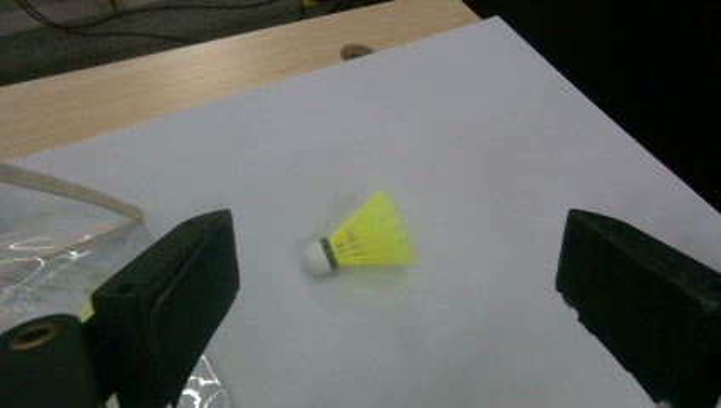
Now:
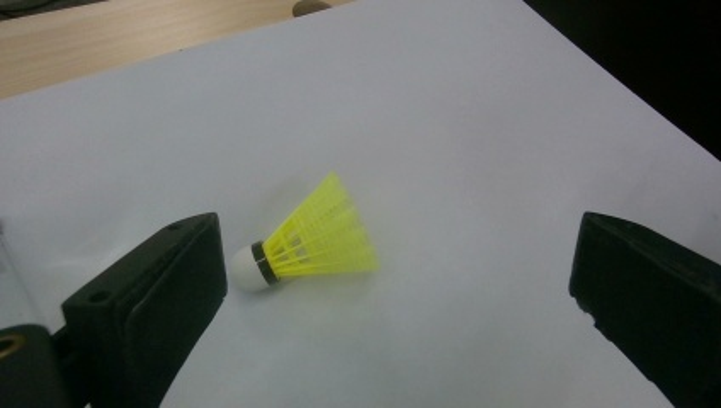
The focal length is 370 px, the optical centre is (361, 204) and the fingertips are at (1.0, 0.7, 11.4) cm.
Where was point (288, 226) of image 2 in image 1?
[348, 228]
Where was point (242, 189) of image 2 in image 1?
[308, 199]
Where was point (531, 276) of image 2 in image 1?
[532, 275]
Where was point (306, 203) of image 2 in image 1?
[362, 211]
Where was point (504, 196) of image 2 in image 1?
[512, 209]
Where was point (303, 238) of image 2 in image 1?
[359, 237]
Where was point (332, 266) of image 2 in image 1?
[380, 258]
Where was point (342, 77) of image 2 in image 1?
[383, 111]
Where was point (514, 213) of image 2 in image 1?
[520, 223]
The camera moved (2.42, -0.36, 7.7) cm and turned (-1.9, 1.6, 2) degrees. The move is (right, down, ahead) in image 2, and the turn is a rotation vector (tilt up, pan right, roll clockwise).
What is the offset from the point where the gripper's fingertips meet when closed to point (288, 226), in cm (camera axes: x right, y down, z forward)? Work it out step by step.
Match in image 1: (348, 228)
Lens distortion: small
Corrected for the turn = (348, 228) rotated by (1.9, -1.6, -2) degrees = (338, 216)
Disparity in x = 338 - 288 = 50 px
Pixels from centre = 338 - 361 = -23 px
Depth = (focal length * move right - pixels from centre * move ahead) / disparity = (370 * 2.42 - (-23) * 7.7) / 50 = (895.4 - (-177.1)) / 50 = 1072.5 / 50 = 21.4 cm
Right of the camera = (x - centre x) * depth / focal length = (288 - 361) * 21.4 / 370 = -4.2 cm
Down from the camera = (y - centre y) * depth / focal length = (226 - 204) * 21.4 / 370 = 1.3 cm
From the fingertips = (right, down, depth) - fingertips = (-4.2, 1.3, 21.4) - (1.0, 0.7, 11.4) = (-5.2, 0.6, 10.0) cm
Between the fingers? no
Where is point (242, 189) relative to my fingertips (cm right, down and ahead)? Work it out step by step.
Match in image 1: (308, 199)
Lens distortion: small
Corrected for the turn = (308, 199) rotated by (1.9, -1.6, -2) degrees = (297, 189)
Disparity in x = 297 - 242 = 55 px
Pixels from centre = 297 - 361 = -64 px
Depth = (focal length * move right - pixels from centre * move ahead) / disparity = (370 * 2.42 - (-64) * 7.7) / 55 = (895.4 - (-492.8)) / 55 = 1388.2 / 55 = 25.2 cm
Right of the camera = (x - centre x) * depth / focal length = (242 - 361) * 25.2 / 370 = -8.1 cm
Down from the camera = (y - centre y) * depth / focal length = (189 - 204) * 25.2 / 370 = -1.0 cm
From the fingertips = (right, down, depth) - fingertips = (-8.1, -1.0, 25.2) - (1.0, 0.7, 11.4) = (-9.1, -1.7, 13.8) cm
Between the fingers? no
